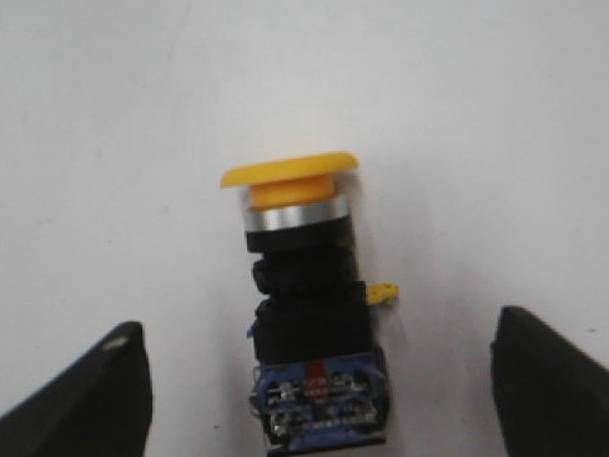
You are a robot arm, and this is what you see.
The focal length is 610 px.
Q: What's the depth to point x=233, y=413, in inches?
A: 7.7 inches
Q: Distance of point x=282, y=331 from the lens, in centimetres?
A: 16.4 centimetres
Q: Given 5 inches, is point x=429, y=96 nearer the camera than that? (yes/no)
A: No
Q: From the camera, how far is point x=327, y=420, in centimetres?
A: 16.4 centimetres
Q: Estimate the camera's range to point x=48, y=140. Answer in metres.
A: 0.195 metres
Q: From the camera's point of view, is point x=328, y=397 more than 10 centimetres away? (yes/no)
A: Yes
